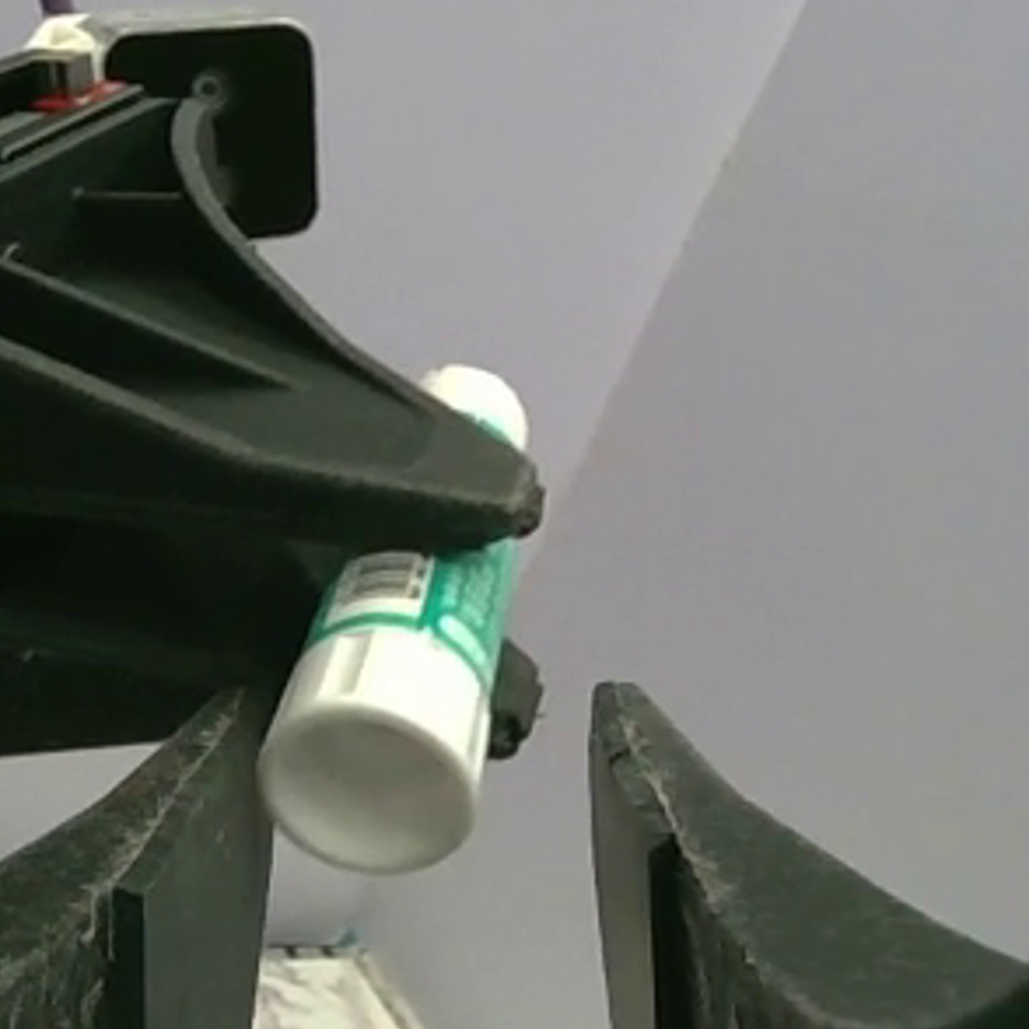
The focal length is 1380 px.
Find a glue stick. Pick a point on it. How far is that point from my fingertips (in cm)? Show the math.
Where the fingertips would meet: at (432, 718), depth: about 14.9 cm
Glue stick: at (372, 757), depth: about 12.1 cm
Forward = object depth - fingertip depth = 12.1 - 14.9 = -2.8 cm
Right of the fingertips: about -0.4 cm
Down from the fingertips: about 0.0 cm
Straight-line distance = sqrt(forward^2 + right^2 + down^2) = sqrt((-2.8)^2 + (-0.4)^2 + 0.0^2) = 2.8 cm
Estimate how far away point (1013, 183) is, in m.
0.69
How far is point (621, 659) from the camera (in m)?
0.84
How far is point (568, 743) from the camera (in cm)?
86.4
